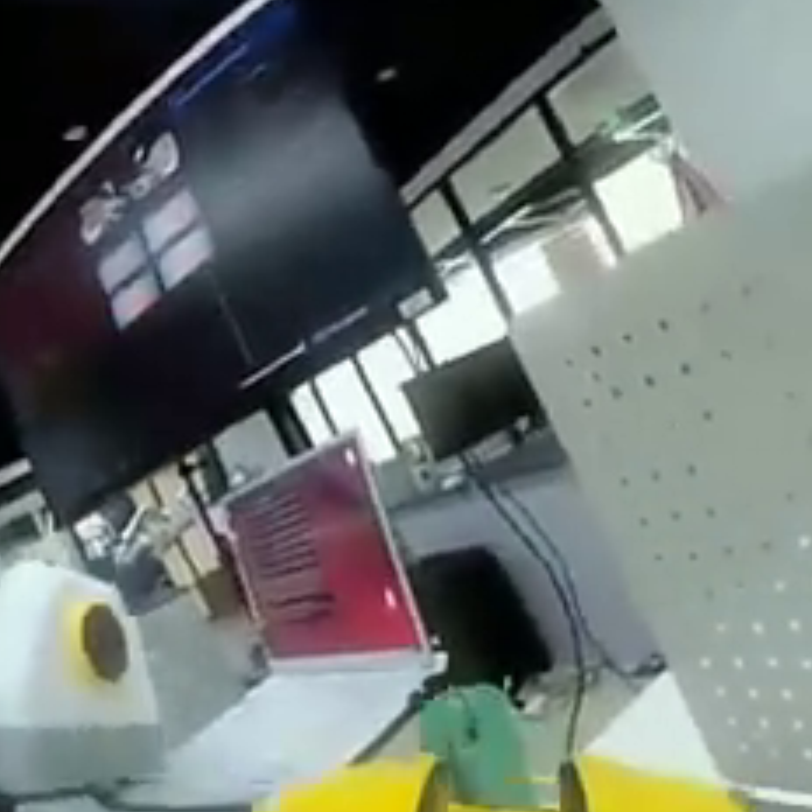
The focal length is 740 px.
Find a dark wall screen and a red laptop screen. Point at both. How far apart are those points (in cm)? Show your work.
Dark wall screen: pixel (204, 236), depth ≈ 66.0 cm
Red laptop screen: pixel (316, 551), depth ≈ 79.5 cm
Offset in the image plane ≈ 33.3 cm
Depth offset = 79.5 - 66.0 = 13.5 cm
Straight-line distance = sqrt(offset in the image plane^2 + depth offset^2) = sqrt(33.3^2 + 13.5^2) = 35.9 cm
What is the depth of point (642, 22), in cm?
267.8
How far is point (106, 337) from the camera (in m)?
0.728
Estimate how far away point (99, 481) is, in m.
0.774
